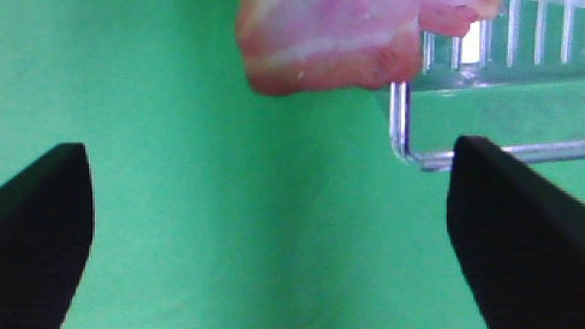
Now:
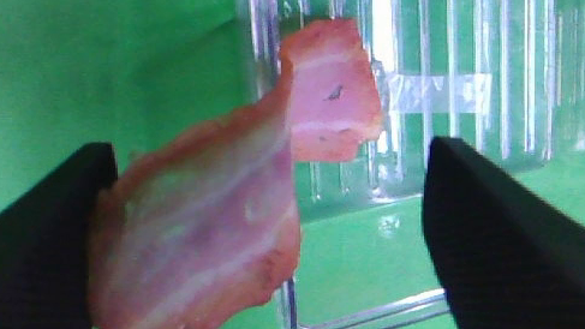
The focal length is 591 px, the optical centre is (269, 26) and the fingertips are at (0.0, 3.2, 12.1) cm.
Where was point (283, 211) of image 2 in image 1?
[404, 21]
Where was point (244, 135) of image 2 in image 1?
out of view
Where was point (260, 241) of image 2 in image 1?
[377, 35]
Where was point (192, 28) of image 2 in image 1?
out of view
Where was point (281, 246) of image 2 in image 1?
[398, 51]
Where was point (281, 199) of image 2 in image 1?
[403, 10]
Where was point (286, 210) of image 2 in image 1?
[407, 22]
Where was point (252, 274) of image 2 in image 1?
[367, 59]
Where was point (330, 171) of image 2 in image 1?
[444, 44]
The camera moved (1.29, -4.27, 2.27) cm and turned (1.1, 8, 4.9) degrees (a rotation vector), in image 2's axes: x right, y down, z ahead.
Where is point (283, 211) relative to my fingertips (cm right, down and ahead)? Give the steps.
In image 1: (404, 21)
Lens distortion: small
With the camera's turn undone = (404, 21) rotated by (-1.1, -8, -4.9) degrees = (319, 25)
Parallax in y = 25 - 211 = -186 px
Pixels from centre = 25 - 26 = -1 px
Depth = (focal length * move down - pixels from centre * move ahead) / parallax = (591 * (-4.27) - (-1) * 2.27) / (-186) = (-2523.57 - (-2.27)) / (-186) = -2521.3 / (-186) = 13.6 cm
Right of the camera = (x - centre x) * depth / focal length = (283 - 269) * 13.6 / 591 = 0.3 cm
Down from the camera = (y - centre y) * depth / focal length = (211 - 26) * 13.6 / 591 = 4.3 cm
From the fingertips = (right, down, depth) - fingertips = (0.3, 4.3, 13.6) - (0.0, 3.2, 12.1) = (0.3, 1.1, 1.5) cm
Between the fingers? maybe
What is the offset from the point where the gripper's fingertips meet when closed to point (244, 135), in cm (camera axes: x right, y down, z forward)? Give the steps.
In image 1: out of view, so can't triangulate
Depth by eye ~ 11.7 cm
Right of the camera = (x - centre x) * depth / focal length = (244 - 269) * 11.7 / 591 = -0.5 cm
Down from the camera = (y - centre y) * depth / focal length = (135 - 26) * 11.7 / 591 = 2.2 cm
From the fingertips = (right, down, depth) - fingertips = (-0.5, 2.2, 11.7) - (0.0, 3.2, 12.1) = (-0.5, -1.0, -0.4) cm
Between the fingers? maybe
